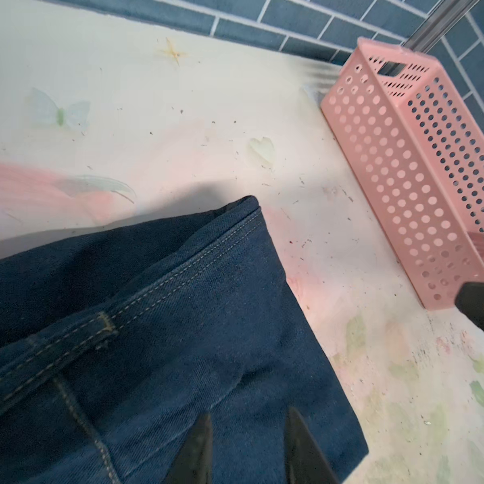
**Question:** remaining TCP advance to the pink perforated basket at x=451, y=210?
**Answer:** 0.232 metres.

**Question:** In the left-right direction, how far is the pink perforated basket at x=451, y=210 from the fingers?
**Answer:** Right by 0.234 metres.

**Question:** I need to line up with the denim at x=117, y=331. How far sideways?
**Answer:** Left by 0.063 metres.

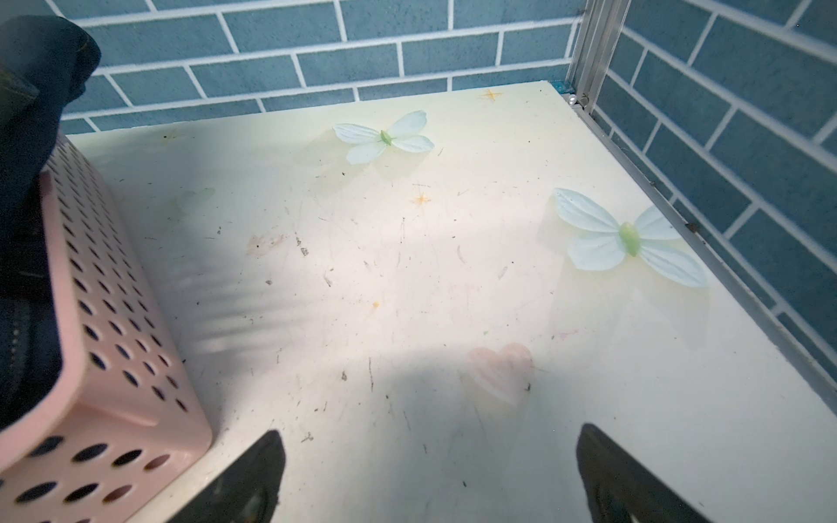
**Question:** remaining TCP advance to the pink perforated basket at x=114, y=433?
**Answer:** 0.007 metres.

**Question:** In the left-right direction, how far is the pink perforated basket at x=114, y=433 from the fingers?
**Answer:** Left by 0.107 metres.

